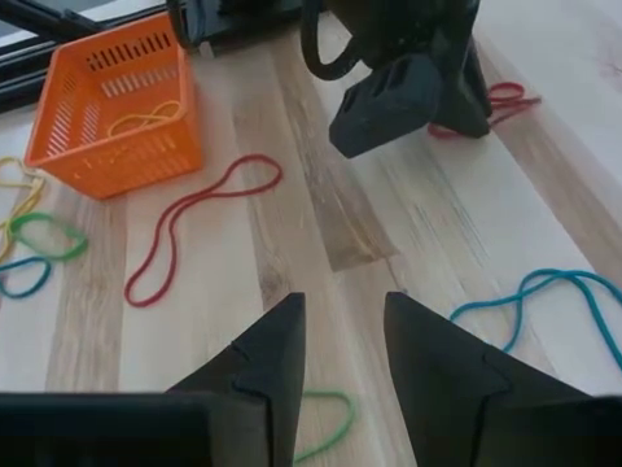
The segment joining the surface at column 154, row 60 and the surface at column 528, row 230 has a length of 33.3 cm.
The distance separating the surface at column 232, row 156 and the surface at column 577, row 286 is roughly 23.9 cm.
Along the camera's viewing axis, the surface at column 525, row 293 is 21.8 cm out.
